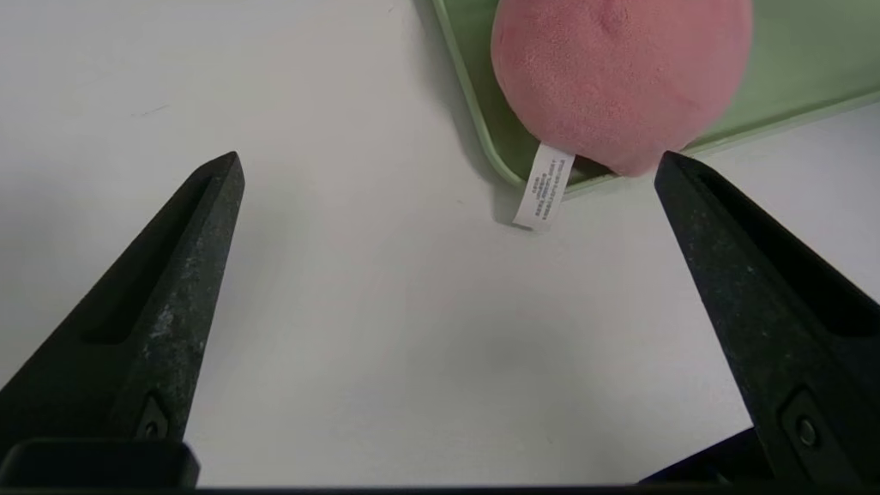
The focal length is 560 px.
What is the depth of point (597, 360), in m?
0.274
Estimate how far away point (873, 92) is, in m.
0.336
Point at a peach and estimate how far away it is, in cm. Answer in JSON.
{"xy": [619, 43], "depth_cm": 21.8}
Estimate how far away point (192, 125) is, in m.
0.260
